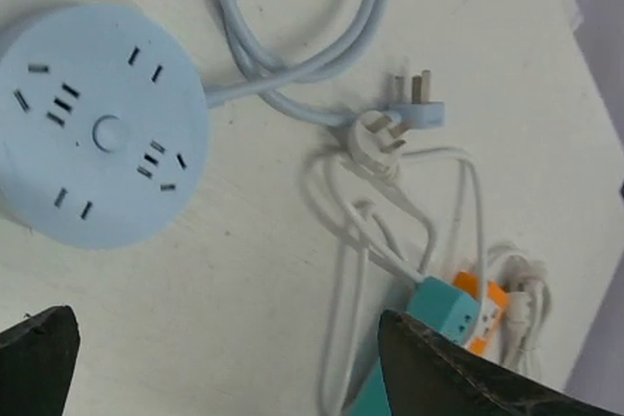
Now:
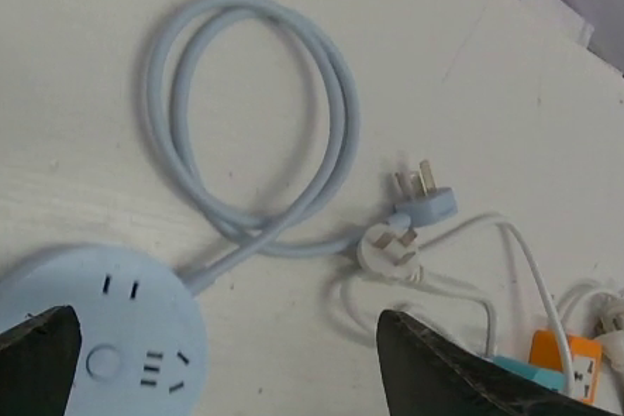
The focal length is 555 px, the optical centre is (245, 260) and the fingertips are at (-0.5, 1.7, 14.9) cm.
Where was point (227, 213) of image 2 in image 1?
[250, 42]
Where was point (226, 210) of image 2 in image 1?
[251, 39]
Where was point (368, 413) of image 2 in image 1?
[311, 291]
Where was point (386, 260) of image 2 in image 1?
[374, 144]
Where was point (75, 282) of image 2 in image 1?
[104, 40]
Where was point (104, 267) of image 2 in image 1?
[136, 37]
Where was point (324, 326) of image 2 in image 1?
[298, 196]
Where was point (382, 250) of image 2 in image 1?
[373, 134]
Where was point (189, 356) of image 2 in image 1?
[187, 162]
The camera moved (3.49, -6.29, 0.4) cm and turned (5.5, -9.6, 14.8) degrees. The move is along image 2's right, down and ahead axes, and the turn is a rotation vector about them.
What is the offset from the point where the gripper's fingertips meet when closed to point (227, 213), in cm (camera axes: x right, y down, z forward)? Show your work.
In image 1: (250, 42)
Lens distortion: small
With the camera's turn undone = (250, 42) rotated by (-5.5, 9.6, -14.8) degrees = (293, 94)
Disparity in y = 94 - 213 = -119 px
Pixels from centre = 94 - 260 = -166 px
Depth = (focal length * move down - pixels from centre * move ahead) / disparity = (555 * (-6.29) - (-166) * 0.4) / (-119) = (-3490.95 - (-66.4)) / (-119) = -3424.55 / (-119) = 28.8 cm
Right of the camera = (x - centre x) * depth / focal length = (227 - 245) * 28.8 / 555 = -0.9 cm
Down from the camera = (y - centre y) * depth / focal length = (213 - 260) * 28.8 / 555 = -2.4 cm
From the fingertips = (right, down, depth) - fingertips = (-0.9, -2.4, 28.8) - (-0.5, 1.7, 14.9) = (-0.4, -4.1, 13.9) cm
If I closed now, would that point be between the fingertips? no
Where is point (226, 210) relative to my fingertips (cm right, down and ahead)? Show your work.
In image 1: (251, 39)
Lens distortion: small
With the camera's turn undone = (251, 39) rotated by (-5.5, 9.6, -14.8) degrees = (293, 91)
Disparity in y = 91 - 210 = -119 px
Pixels from centre = 91 - 260 = -169 px
Depth = (focal length * move down - pixels from centre * move ahead) / disparity = (555 * (-6.29) - (-169) * 0.4) / (-119) = (-3490.95 - (-67.6)) / (-119) = -3423.35 / (-119) = 28.8 cm
Right of the camera = (x - centre x) * depth / focal length = (226 - 245) * 28.8 / 555 = -1.0 cm
Down from the camera = (y - centre y) * depth / focal length = (210 - 260) * 28.8 / 555 = -2.6 cm
From the fingertips = (right, down, depth) - fingertips = (-1.0, -2.6, 28.8) - (-0.5, 1.7, 14.9) = (-0.5, -4.3, 13.9) cm
If I closed now, would that point be between the fingertips? no
